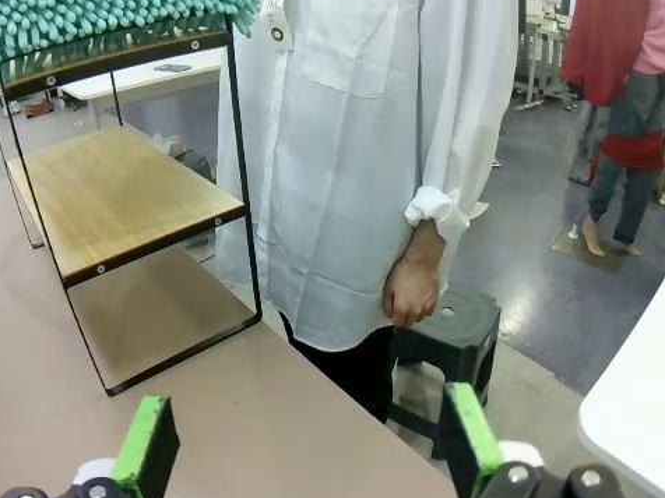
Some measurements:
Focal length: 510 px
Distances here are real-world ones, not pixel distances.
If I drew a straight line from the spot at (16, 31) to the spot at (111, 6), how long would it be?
8.3cm

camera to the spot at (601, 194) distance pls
217.0cm

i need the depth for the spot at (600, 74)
183.2cm

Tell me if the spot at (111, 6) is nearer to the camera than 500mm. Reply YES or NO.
YES

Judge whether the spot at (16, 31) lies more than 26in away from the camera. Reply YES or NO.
NO

